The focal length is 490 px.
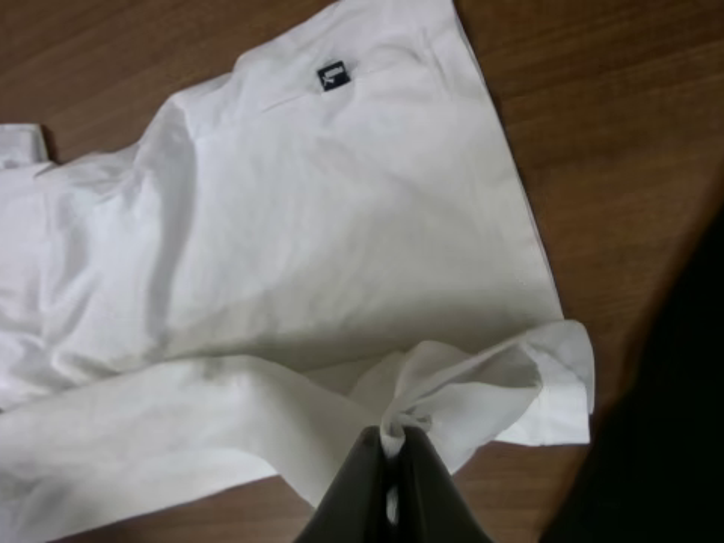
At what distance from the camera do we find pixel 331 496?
2.59 inches

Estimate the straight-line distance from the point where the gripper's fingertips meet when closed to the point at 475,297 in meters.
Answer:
0.20

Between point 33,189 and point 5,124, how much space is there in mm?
53

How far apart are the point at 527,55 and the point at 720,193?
0.12 meters

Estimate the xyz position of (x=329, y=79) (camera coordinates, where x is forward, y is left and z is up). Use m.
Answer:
(0.297, 0.019, 0.116)

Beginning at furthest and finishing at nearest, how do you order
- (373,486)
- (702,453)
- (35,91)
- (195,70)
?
1. (35,91)
2. (195,70)
3. (702,453)
4. (373,486)

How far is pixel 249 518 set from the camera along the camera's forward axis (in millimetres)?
363

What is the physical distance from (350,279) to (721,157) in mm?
214

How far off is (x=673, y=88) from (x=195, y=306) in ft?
1.05

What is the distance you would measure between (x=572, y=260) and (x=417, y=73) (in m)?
0.14

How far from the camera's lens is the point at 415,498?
0.06 metres

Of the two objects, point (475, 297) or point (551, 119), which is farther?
point (475, 297)

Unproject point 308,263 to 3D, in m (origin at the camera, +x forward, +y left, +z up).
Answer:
(0.319, 0.034, 0.005)

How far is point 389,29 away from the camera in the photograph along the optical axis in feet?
0.92

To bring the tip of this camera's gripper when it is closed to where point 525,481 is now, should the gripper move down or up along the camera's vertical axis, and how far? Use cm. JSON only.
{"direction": "down", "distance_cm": 9.3}

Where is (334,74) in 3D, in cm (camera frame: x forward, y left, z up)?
(29.6, 1.6, 11.9)

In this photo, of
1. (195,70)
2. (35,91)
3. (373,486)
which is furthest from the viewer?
(35,91)

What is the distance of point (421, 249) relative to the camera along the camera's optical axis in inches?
11.51

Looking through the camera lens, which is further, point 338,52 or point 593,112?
point 338,52

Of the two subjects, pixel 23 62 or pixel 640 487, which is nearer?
pixel 640 487

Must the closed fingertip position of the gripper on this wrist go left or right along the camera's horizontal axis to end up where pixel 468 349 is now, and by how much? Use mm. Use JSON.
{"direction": "right", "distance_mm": 57}

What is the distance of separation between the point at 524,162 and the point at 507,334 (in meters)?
0.10

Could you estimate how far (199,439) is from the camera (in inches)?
13.91

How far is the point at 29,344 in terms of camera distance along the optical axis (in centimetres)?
40.5

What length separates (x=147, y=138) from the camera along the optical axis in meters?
0.35

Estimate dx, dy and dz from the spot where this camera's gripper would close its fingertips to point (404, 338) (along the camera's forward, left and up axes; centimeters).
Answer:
(20.9, -2.0, -0.7)

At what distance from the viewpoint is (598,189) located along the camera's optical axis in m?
0.26
